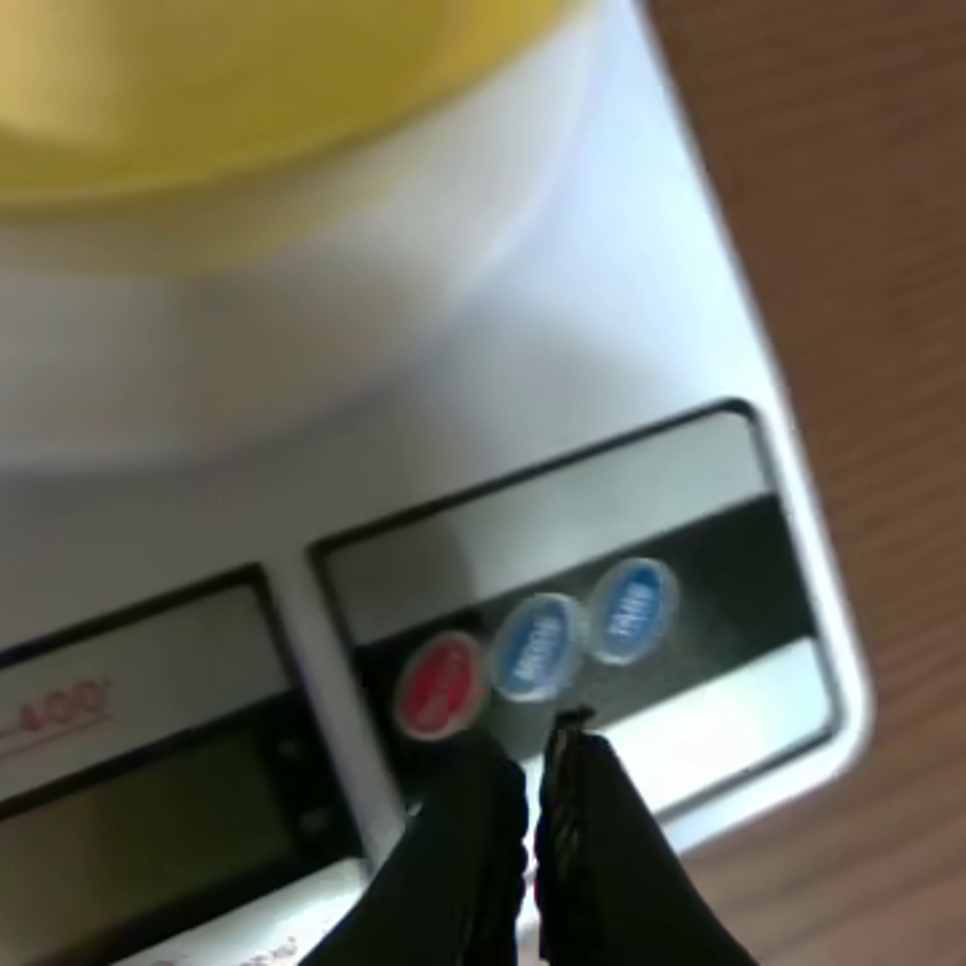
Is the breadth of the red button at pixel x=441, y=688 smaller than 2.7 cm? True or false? True.
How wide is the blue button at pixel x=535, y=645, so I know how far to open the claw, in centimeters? I'd say 1.3 cm.
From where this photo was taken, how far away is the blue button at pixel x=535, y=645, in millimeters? Roughly 122 mm from the viewpoint.
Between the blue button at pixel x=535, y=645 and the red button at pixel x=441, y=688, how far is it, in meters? roughly 0.014 m
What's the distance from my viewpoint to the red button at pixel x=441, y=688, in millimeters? Somewhere near 119 mm.
